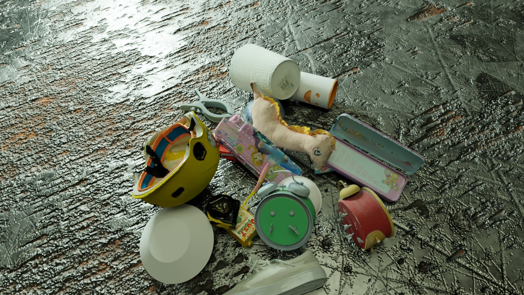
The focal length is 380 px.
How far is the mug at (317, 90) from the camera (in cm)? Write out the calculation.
Edges: (298, 85), (335, 96)
True span ≈ 10.5 cm
Apparent span = √((335 - 298)² + (96 - 85)²) = 39 px
Distance from the camera = focal length × true span / apparent span = 380 × 10.5 / 39 = 102.3 cm
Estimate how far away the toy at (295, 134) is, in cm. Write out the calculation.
Edges: (251, 104), (330, 156)
True span ≈ 22.7 cm
Apparent span = √((330 - 251)² + (156 - 104)²) = 95 px
Distance from the camera = focal length × true span / apparent span = 380 × 22.7 / 95 = 90.8 cm
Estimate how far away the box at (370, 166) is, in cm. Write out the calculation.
Edges: (331, 127), (413, 173)
True span ≈ 22.0 cm
Apparent span = √((413 - 331)² + (173 - 127)²) = 94 px
Distance from the camera = focal length × true span / apparent span = 380 × 22.0 / 94 = 88.9 cm
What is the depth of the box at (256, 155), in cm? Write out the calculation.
Edges: (221, 119), (288, 177)
True span ≈ 20.8 cm
Apparent span = √((288 - 221)² + (177 - 119)²) = 89 px
Distance from the camera = focal length × true span / apparent span = 380 × 20.8 / 89 = 88.8 cm
